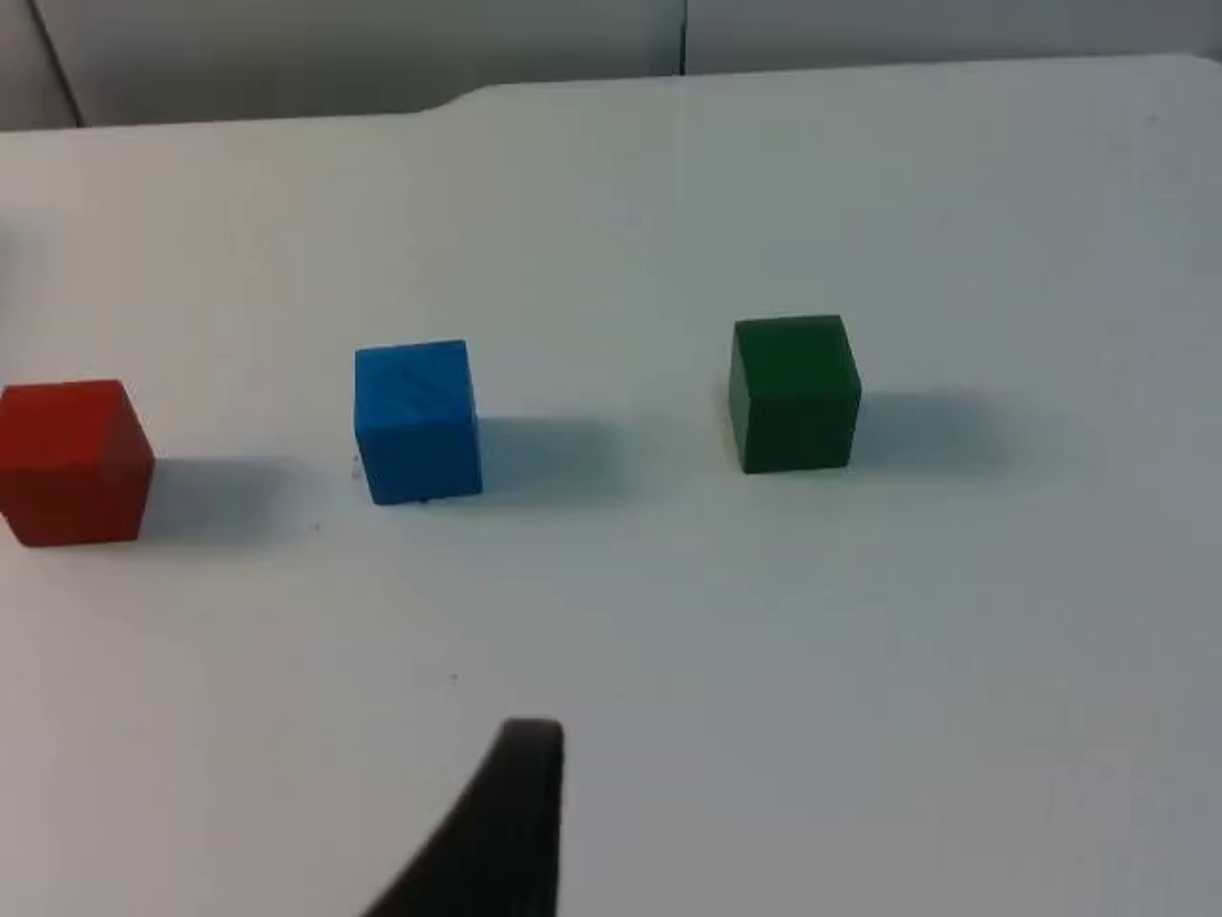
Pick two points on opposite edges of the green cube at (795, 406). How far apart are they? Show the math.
Real size ≈ 6.8 cm
Opposite edges: (790, 318), (800, 469)
Size in the image = sqrt((800 - 790)^2 + (469 - 318)^2) = 151 px
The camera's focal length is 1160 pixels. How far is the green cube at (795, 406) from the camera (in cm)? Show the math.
Distance from the camera = focal length * real size / size in the image = 1160 * 6.8 / 151 = 52.2 cm
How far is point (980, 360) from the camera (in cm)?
57.6
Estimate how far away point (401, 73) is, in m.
0.784
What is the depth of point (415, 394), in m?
0.496
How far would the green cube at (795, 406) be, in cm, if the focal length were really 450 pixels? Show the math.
Distance from the camera = focal length * real size / size in the image = 450 * 6.8 / 151 = 20.3 cm
